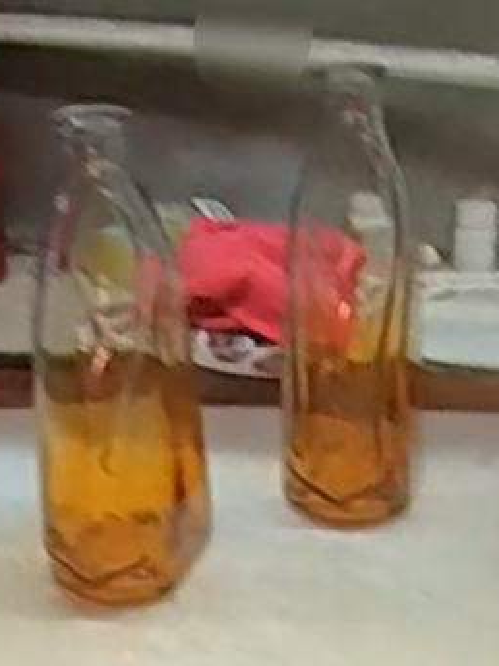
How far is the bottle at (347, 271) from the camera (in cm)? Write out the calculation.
Edge pixels: (347, 68), (347, 527)
True size: about 22.4 cm
Size in pixels = 527 - 68 = 459 px
Focal length: about 1240 px
Depth = focal length * true size / size in pixels = 1240 * 22.4 / 459 = 60.5 cm
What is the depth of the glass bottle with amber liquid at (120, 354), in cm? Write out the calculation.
Edge pixels: (88, 103), (136, 603)
True size: about 22.7 cm
Size in pixels = sqrt((136 - 88)^2 + (603 - 103)^2) = 502 px
Depth = focal length * true size / size in pixels = 1240 * 22.7 / 502 = 56.1 cm
